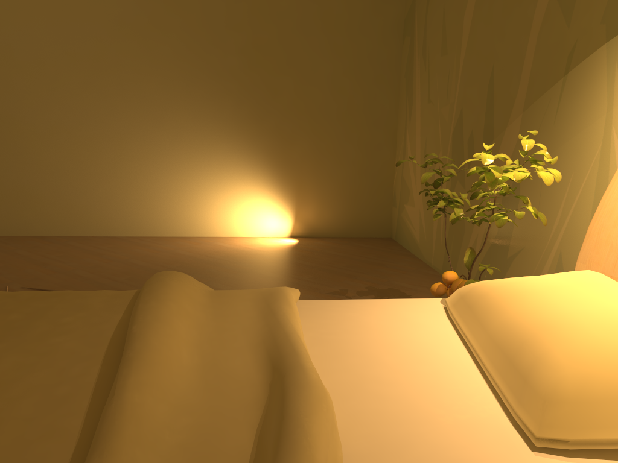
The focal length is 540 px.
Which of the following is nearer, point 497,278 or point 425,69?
point 497,278

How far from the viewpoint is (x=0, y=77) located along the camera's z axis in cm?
404

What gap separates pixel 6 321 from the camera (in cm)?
136

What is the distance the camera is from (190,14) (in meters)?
4.12

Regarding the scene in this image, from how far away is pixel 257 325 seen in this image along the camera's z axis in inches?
54.3

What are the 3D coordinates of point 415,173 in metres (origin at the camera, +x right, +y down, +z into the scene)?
(0.81, -0.44, 4.05)

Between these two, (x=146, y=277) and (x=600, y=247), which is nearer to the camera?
(x=600, y=247)

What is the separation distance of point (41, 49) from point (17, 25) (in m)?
0.23

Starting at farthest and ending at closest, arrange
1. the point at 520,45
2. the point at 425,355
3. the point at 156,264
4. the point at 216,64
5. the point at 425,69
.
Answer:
the point at 216,64 > the point at 425,69 > the point at 156,264 > the point at 520,45 > the point at 425,355

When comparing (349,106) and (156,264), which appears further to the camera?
(349,106)

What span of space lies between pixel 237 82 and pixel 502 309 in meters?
3.41

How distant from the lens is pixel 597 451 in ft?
3.12

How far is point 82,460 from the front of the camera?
821mm

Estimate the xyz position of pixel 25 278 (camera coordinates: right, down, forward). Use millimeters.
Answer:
(-1678, 277, 3169)

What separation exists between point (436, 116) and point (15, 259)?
2989mm

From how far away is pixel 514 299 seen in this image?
135 cm

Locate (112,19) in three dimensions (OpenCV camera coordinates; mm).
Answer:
(-1490, -1609, 4059)

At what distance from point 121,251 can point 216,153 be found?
110 cm

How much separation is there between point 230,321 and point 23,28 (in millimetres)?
3655

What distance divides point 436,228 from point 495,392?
2.55 metres

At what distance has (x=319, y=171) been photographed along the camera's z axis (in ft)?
14.7

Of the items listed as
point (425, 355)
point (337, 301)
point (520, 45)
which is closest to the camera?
point (425, 355)

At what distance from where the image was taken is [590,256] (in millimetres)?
1759
